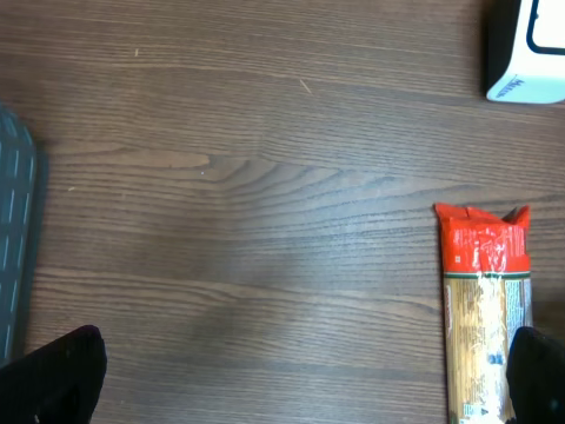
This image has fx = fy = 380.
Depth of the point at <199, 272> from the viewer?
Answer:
About 37.8 cm
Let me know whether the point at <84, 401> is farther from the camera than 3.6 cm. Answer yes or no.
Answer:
Yes
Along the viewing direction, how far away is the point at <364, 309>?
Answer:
About 37.7 cm
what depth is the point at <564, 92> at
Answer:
About 36.6 cm
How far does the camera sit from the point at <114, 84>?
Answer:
About 39.3 cm
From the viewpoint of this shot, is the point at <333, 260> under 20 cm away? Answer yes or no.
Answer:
No
